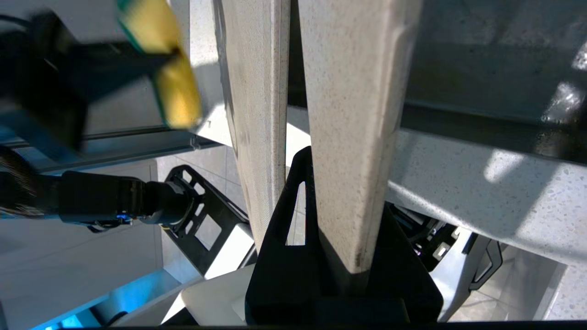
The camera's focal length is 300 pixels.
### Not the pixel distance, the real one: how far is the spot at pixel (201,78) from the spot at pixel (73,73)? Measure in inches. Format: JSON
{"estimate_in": 16.9}

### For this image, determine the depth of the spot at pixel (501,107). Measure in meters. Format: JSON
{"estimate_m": 0.470}

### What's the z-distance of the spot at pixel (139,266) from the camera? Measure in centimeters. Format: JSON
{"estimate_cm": 274.2}

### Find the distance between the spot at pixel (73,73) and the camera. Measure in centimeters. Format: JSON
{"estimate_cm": 19.1}

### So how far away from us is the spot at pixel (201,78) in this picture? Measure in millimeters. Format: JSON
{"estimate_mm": 602}

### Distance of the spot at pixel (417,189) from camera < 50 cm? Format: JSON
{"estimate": true}

